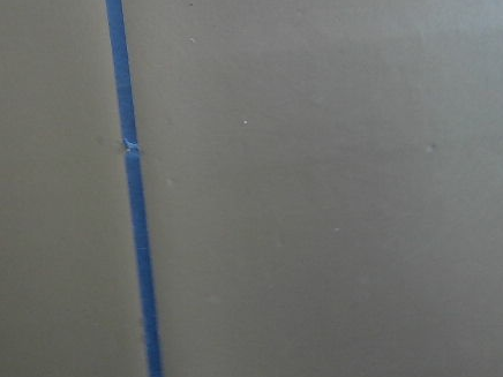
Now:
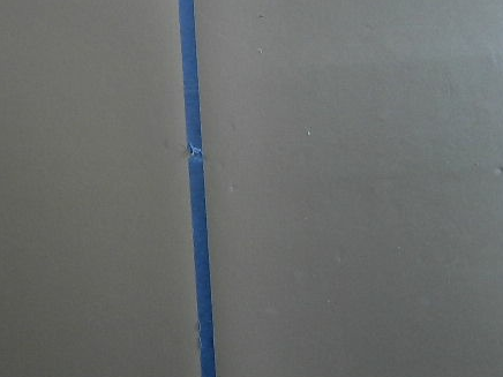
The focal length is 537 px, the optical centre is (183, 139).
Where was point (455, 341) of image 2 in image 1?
[394, 315]
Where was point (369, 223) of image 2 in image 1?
[308, 207]
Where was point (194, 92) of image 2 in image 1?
[126, 86]
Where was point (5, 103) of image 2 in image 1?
out of view
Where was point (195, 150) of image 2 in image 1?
[131, 145]
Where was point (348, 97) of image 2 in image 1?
[283, 83]
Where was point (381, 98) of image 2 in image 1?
[315, 83]
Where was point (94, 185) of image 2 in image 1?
[27, 187]
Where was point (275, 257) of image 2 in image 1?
[217, 247]
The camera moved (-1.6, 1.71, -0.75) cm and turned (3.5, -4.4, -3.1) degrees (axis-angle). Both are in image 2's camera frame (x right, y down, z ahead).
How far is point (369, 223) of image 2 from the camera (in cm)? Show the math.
Match in image 1: (308, 207)
Lens distortion: small
Without the rotation = (308, 207) rotated by (-3.5, 4.4, 3.1) degrees = (349, 250)
Disparity in y = 250 − 223 = 27 px
Pixels from centre = 250 − 139 = 111 px
Depth = (focal length × move down − pixels from centre × move ahead) ÷ disparity = (537 × 1.71 − 111 × (-0.75)) ÷ 27 = (918.27 − (-83.25)) ÷ 27 = 1001.52 ÷ 27 = 37.1 cm
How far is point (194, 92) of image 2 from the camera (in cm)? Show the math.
Match in image 1: (126, 86)
Lens distortion: small
Without the rotation = (126, 86) rotated by (-3.5, 4.4, 3.1) degrees = (170, 117)
Disparity in y = 117 − 92 = 25 px
Pixels from centre = 117 − 139 = -22 px
Depth = (focal length × move down − pixels from centre × move ahead) ÷ disparity = (537 × 1.71 − (-22) × (-0.75)) ÷ 25 = (918.27 − 16.5) ÷ 25 = 901.77 ÷ 25 = 36.1 cm
